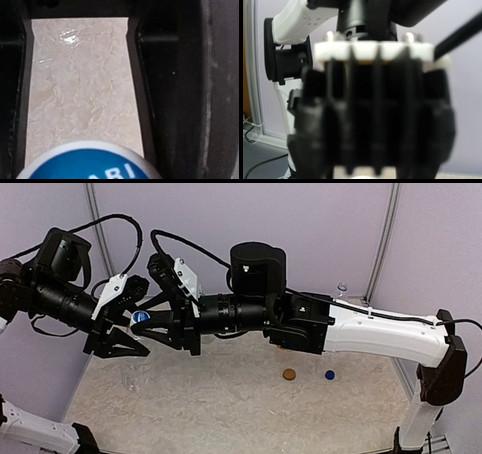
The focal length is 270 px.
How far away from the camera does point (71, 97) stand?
47.4 centimetres

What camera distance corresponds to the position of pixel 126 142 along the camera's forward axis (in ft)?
1.473

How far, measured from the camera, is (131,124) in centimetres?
45.9

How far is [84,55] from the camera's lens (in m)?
0.499

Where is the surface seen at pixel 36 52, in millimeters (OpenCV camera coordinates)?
(-162, -72, 502)

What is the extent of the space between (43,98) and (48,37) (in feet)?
0.418

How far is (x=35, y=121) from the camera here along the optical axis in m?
0.461

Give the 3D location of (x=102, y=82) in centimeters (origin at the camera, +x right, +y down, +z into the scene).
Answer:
(-3.1, -1.2, 48.2)

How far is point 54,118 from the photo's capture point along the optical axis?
463 millimetres

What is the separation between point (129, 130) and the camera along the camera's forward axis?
456mm

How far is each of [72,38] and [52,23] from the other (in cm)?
5.8

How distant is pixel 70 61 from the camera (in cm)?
49.6

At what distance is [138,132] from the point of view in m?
0.453

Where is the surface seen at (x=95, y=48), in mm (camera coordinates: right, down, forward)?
(-45, -79, 503)
